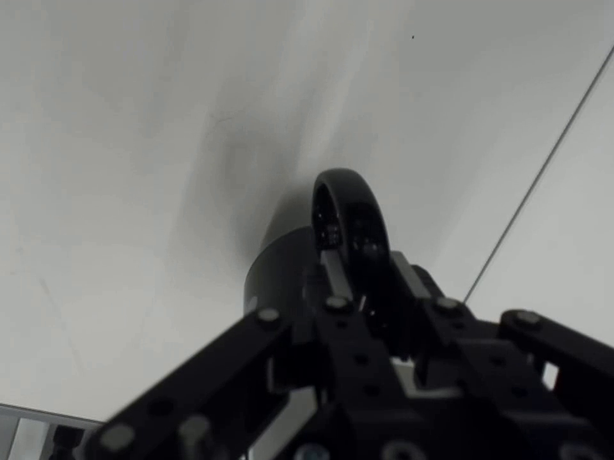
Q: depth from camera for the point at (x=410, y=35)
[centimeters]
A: 25.5 cm
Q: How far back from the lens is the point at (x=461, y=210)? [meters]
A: 0.294 m
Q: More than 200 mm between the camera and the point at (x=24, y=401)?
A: yes
